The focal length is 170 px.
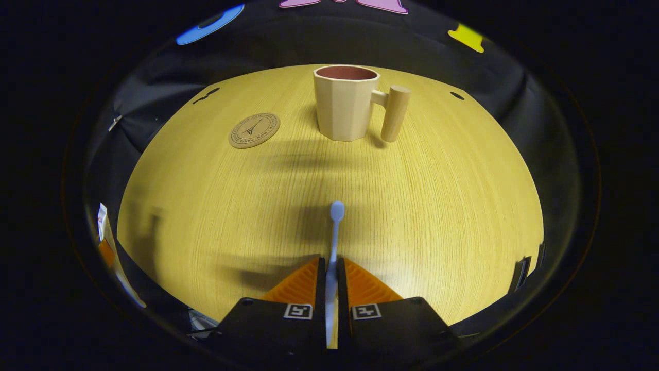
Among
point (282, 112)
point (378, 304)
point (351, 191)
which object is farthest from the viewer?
point (282, 112)

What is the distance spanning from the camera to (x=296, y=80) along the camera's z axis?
32.5 cm

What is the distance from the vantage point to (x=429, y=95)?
0.958 ft

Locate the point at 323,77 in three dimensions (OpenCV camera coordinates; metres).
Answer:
(-0.006, -0.132, 0.133)

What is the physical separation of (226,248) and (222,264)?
22 millimetres

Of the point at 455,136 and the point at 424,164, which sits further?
the point at 455,136

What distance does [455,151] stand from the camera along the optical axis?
0.201m

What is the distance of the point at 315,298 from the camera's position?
0.081m

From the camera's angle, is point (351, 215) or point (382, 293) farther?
point (351, 215)

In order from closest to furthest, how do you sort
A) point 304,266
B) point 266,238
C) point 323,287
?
point 323,287 → point 304,266 → point 266,238

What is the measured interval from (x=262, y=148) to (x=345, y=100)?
0.433 feet

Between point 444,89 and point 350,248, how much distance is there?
1.867 feet

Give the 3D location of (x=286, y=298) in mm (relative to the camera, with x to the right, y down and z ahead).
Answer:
(-26, 73, 79)

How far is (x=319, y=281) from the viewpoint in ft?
0.339

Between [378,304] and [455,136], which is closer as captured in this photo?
[378,304]

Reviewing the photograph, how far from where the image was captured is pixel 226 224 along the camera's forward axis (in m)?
0.161

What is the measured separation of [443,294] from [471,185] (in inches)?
6.61

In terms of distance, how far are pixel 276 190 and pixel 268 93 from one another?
28.3cm

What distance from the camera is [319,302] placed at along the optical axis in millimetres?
77

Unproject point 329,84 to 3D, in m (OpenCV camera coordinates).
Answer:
(0.001, -0.122, 0.136)

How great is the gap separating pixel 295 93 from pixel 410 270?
381 mm

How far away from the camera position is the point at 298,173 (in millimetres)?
189

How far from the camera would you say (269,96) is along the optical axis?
0.287 metres
